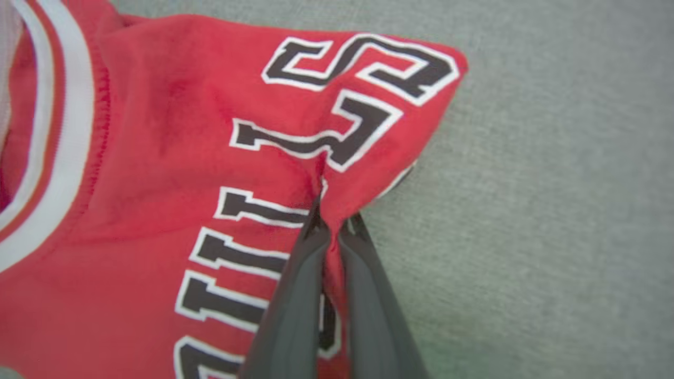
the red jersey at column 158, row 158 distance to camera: 4 inches
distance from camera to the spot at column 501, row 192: 4 inches
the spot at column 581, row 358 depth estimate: 4 inches
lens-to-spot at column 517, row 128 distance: 5 inches
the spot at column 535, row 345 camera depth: 4 inches
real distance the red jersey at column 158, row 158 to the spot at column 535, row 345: 7 inches
